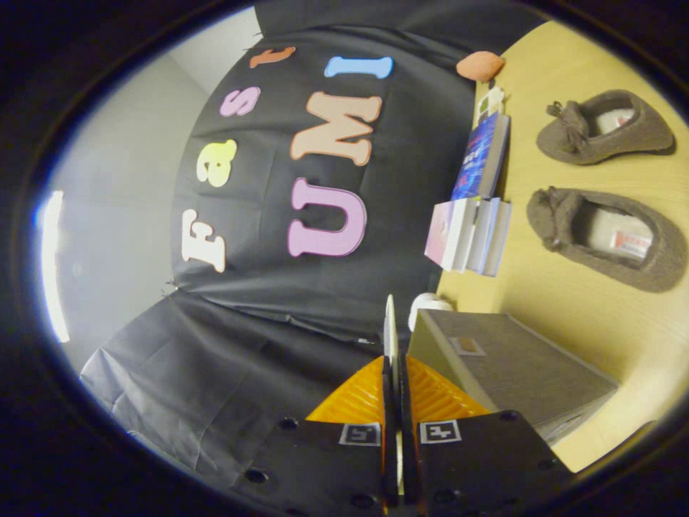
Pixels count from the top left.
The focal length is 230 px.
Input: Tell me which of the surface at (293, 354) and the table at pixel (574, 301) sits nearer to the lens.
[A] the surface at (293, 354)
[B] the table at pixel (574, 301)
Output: [B]
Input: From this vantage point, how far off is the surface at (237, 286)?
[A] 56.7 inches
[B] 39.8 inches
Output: [B]
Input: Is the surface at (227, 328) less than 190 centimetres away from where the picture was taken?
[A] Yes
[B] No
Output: [A]
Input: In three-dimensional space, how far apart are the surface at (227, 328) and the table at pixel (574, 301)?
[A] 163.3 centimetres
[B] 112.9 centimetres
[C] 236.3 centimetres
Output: [B]
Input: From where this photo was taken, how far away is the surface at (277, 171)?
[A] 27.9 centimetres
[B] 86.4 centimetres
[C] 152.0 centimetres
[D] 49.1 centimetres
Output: [B]
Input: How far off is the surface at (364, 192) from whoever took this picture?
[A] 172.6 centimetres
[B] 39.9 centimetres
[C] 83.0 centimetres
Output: [C]
